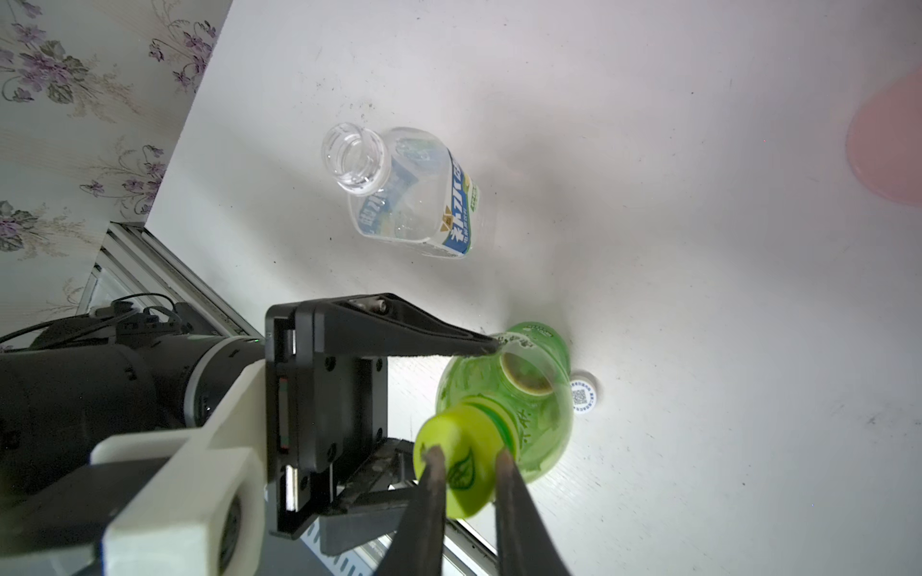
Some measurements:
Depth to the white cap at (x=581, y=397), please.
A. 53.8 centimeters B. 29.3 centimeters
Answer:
B
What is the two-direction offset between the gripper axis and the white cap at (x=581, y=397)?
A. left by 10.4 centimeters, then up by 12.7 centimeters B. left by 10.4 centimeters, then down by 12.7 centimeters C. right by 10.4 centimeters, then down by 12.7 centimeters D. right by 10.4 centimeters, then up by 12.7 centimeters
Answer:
C
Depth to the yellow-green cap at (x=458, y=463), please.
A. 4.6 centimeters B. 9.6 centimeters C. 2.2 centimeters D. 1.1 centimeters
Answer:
B
